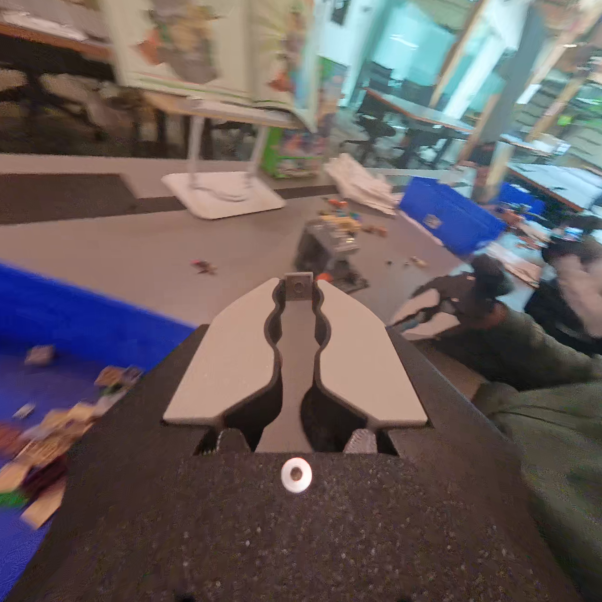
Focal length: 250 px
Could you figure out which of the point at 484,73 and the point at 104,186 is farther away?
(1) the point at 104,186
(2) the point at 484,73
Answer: (2) the point at 484,73
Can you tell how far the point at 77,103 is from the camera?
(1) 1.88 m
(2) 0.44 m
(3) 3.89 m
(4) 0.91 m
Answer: (1) 1.88 m
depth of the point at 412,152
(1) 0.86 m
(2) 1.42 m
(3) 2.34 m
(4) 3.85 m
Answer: (4) 3.85 m
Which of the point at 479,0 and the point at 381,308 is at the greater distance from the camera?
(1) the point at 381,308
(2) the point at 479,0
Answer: (2) the point at 479,0
